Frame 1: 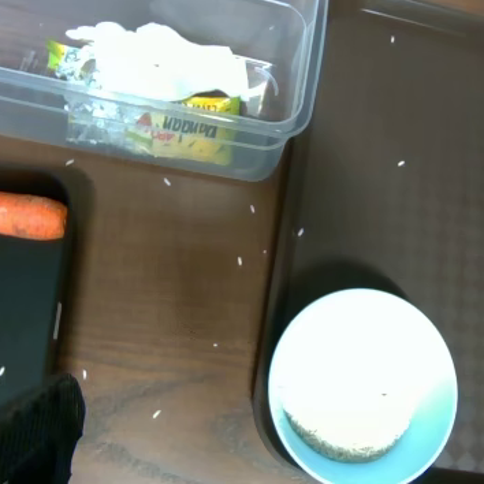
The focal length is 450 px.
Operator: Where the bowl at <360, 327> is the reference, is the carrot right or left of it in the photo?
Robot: Left.
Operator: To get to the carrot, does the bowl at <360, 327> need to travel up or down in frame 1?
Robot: Up.
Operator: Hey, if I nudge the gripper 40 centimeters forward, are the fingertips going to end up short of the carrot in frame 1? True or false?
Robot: False.
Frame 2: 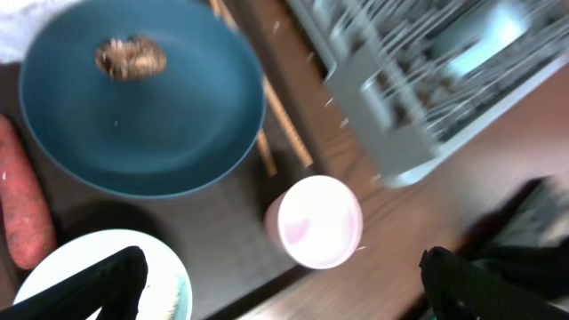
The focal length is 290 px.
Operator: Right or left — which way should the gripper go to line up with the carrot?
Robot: Left.
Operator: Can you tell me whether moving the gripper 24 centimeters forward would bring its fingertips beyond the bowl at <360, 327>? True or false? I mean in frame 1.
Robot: True.
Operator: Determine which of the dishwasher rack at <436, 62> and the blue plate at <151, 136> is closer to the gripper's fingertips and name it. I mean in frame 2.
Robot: The blue plate.
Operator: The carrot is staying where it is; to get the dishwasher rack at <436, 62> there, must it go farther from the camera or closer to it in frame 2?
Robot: Closer.
